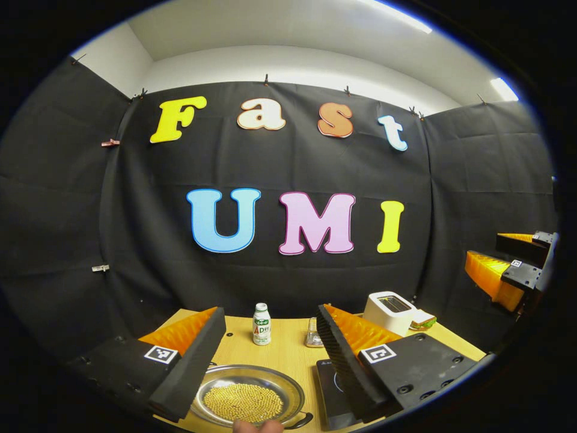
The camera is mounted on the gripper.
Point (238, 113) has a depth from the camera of 0.857 m.
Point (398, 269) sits 0.898 m from the camera.
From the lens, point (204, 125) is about 0.830 m away.
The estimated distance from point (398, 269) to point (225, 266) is 0.902 m.
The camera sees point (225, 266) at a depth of 0.804 m.
